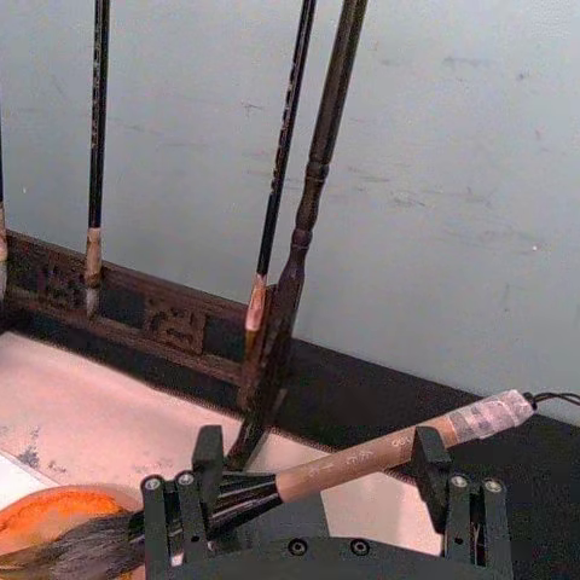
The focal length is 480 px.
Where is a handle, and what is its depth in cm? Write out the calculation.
Position in the image: (502, 411)
Opposite edges: (280, 492), (529, 402)
Size in the image = √((529 - 280)² + (492 - 402)²) = 265 px
Physical size ≈ 11.4 cm
Depth = focal length × physical size / size in the image = 480 × 11.4 / 265 = 20.6 cm
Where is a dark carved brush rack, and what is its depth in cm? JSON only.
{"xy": [172, 319], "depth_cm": 33.7}
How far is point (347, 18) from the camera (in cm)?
24.2
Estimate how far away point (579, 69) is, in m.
0.363
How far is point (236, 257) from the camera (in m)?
0.509
